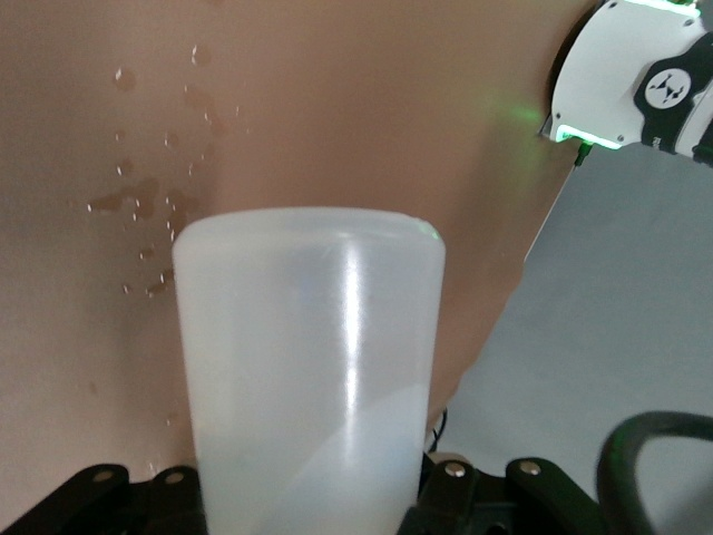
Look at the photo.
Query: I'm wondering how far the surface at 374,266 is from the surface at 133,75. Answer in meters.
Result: Around 0.196 meters.
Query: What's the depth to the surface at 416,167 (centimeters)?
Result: Roughly 43.0 centimeters.
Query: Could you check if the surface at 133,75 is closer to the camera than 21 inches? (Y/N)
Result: Y
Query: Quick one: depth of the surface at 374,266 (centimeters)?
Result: Maybe 10.8 centimeters.
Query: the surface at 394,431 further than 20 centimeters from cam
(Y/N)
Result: N
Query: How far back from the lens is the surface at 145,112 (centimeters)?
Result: Maybe 23.7 centimeters.
